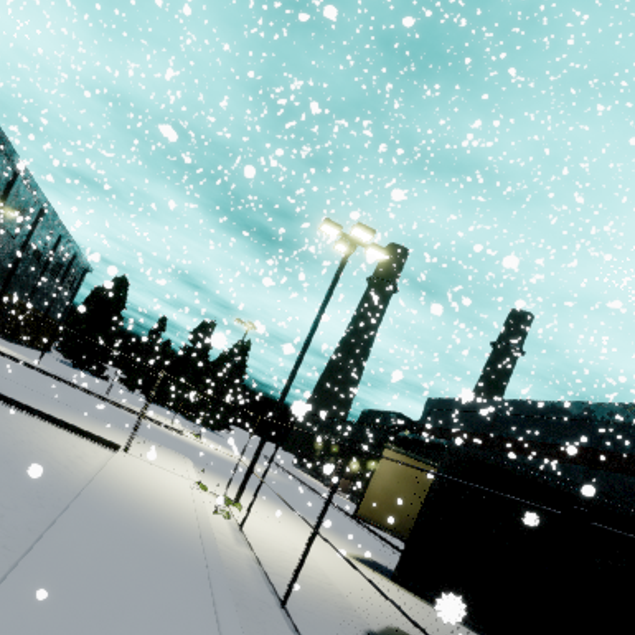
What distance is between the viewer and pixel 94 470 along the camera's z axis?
1210 centimetres

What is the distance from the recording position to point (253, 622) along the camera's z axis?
7.12m

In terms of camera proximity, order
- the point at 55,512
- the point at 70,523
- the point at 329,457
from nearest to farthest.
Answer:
the point at 70,523, the point at 55,512, the point at 329,457

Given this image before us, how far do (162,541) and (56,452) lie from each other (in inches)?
212

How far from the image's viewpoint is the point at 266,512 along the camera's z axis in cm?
1915

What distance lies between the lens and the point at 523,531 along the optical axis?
29.3ft

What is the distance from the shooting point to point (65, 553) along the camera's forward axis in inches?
235

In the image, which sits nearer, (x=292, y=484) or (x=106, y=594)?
(x=106, y=594)

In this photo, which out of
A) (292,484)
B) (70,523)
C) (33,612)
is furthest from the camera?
(292,484)

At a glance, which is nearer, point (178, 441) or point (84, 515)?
point (84, 515)

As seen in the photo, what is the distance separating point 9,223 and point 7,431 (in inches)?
1873

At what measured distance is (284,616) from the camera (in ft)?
26.5

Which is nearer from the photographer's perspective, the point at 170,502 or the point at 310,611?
the point at 310,611

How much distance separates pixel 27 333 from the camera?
70.0 meters

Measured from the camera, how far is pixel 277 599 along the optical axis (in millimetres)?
8757

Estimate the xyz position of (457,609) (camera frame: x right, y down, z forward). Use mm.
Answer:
(747, 1582, 2766)

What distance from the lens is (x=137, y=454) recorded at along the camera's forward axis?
55.2ft

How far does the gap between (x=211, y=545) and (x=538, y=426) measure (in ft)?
89.1

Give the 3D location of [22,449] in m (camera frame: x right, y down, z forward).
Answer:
(-6.68, 2.99, 10.84)

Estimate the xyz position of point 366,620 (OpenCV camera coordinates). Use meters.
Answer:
(1.04, 6.44, 10.56)

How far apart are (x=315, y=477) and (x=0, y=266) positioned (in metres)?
42.1

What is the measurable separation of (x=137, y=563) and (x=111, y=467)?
6.42 metres

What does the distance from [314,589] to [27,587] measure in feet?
23.9
